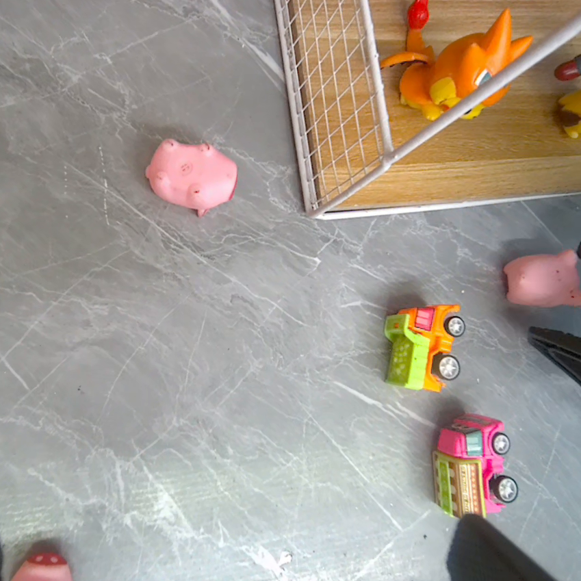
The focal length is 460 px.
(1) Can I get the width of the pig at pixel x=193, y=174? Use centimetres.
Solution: About 3.2 cm.
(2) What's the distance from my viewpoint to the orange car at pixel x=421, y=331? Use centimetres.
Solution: About 25.4 cm.
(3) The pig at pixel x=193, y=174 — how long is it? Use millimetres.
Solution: About 45 mm.
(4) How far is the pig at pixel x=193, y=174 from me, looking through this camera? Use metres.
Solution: About 0.231 m.
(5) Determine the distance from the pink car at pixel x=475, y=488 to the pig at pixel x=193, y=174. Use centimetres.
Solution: About 21.7 cm.
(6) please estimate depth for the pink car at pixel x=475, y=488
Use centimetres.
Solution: About 24.8 cm.
